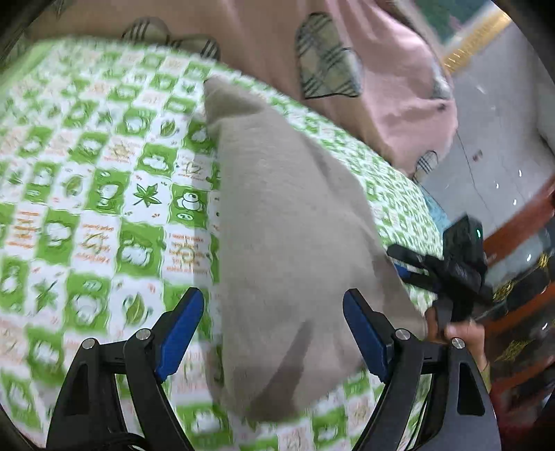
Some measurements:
Of the two, the spot at pixel (383,192) and the spot at pixel (405,262), which one is farther back? Answer in a sentence. Answer: That would be the spot at pixel (383,192).
Who's closer to the camera, the spot at pixel (363,183) or the spot at pixel (194,167)? Tell me briefly. Answer: the spot at pixel (194,167)
what depth is the spot at pixel (194,112) at
Tell me briefly. Answer: About 23.1 cm from the camera.
Give me the range from the camera to the spot at pixel (317,410). Answer in a sentence. Answer: It's roughly 14.9 cm from the lens.
Guess how far the spot at pixel (198,286) is from the lens. Tell me briefly. Answer: Around 15.0 cm.
